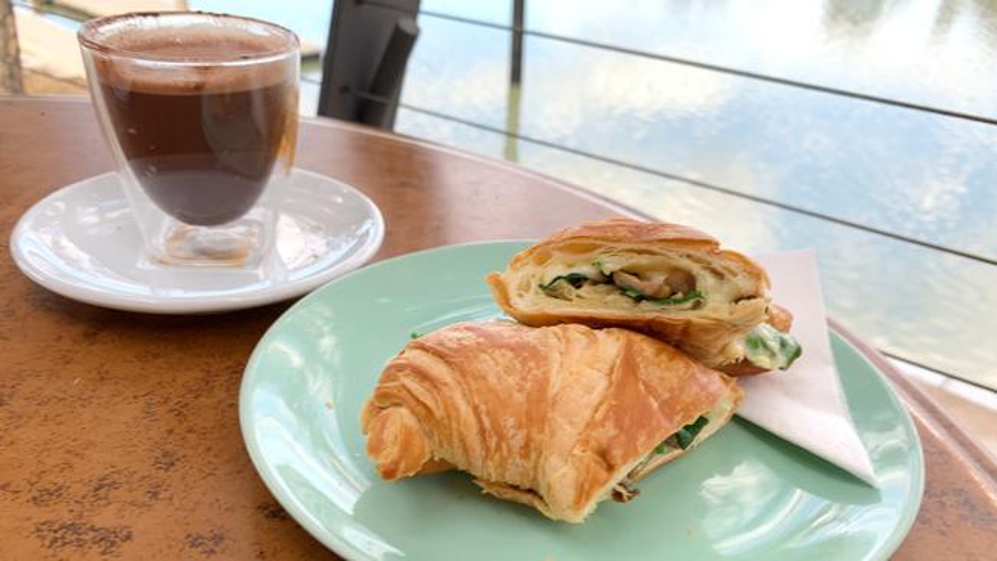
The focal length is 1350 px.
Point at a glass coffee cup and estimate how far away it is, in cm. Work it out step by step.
Pixel: (195, 129)
Opposite edges: (167, 13), (229, 264)
Size in the image = √((229 − 167)² + (264 − 13)²) = 259 px
True size ≈ 9.9 cm
Distance = focal length × true size ÷ size in the image = 1350 × 9.9 ÷ 259 = 51.6 cm
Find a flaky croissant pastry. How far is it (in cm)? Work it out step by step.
Pixel: (542, 411)
Opposite edges: (364, 411), (738, 402)
Size in the image = √((738 − 364)² + (411 − 402)²) = 374 px
True size ≈ 11.2 cm
Distance = focal length × true size ÷ size in the image = 1350 × 11.2 ÷ 374 = 40.4 cm
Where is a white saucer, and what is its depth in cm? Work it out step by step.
Pixel: (118, 276)
Opposite edges: (14, 255), (382, 239)
Size in the image = √((382 − 14)² + (255 − 239)²) = 368 px
True size ≈ 14.2 cm
Distance = focal length × true size ÷ size in the image = 1350 × 14.2 ÷ 368 = 52.1 cm
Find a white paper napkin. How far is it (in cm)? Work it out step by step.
Pixel: (809, 377)
Opposite edges: (781, 255), (821, 457)
Size in the image = √((821 − 781)² + (457 − 255)²) = 206 px
True size ≈ 6.8 cm
Distance = focal length × true size ÷ size in the image = 1350 × 6.8 ÷ 206 = 44.6 cm
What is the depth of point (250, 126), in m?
0.52
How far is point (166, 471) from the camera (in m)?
0.41
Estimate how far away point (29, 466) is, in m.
0.41
